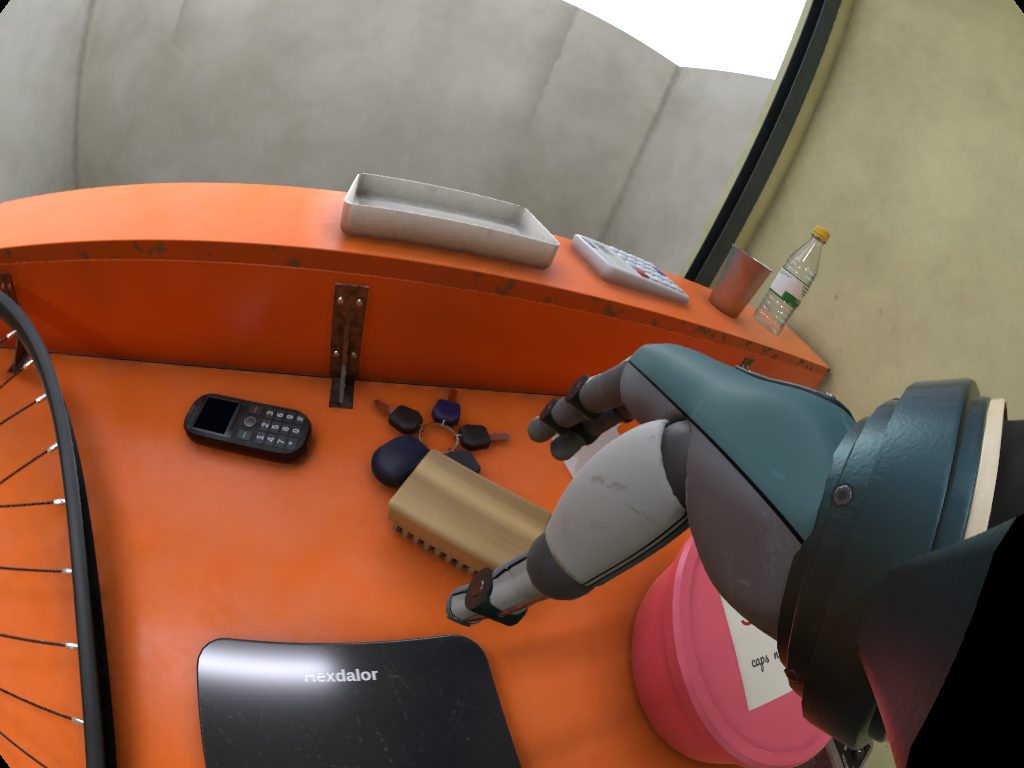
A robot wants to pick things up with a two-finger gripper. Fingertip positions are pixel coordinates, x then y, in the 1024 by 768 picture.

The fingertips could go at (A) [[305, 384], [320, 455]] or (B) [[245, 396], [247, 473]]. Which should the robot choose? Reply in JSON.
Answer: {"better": "B", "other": "slips"}

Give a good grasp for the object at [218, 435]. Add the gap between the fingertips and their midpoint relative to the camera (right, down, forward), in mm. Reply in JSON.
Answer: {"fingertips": [[235, 476], [255, 394]], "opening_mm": 86, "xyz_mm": [-211, 38, 249]}

